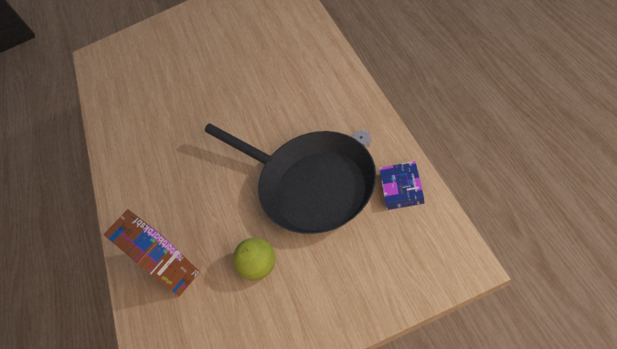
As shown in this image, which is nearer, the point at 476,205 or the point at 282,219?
the point at 282,219

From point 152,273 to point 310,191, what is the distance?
346 millimetres

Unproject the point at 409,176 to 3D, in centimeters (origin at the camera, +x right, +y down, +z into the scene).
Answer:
(19.6, 0.4, 100.3)

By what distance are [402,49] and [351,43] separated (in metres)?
0.26

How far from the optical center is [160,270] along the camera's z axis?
0.93 meters

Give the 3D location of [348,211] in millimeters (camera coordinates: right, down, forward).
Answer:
(78, 72, 1020)

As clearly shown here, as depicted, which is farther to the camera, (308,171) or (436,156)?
(436,156)

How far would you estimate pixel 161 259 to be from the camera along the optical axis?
917 mm

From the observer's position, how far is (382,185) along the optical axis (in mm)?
1006

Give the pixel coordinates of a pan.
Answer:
[311,179]

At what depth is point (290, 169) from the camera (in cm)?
110.6

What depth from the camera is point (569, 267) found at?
5.585 ft

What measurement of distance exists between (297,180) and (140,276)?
1.227ft

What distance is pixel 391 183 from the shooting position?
3.292 ft

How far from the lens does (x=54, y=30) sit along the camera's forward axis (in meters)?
3.14

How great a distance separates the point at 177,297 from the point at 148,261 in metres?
0.15

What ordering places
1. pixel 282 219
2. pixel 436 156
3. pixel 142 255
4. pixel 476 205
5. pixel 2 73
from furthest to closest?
pixel 2 73
pixel 436 156
pixel 476 205
pixel 282 219
pixel 142 255

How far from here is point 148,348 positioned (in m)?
0.96
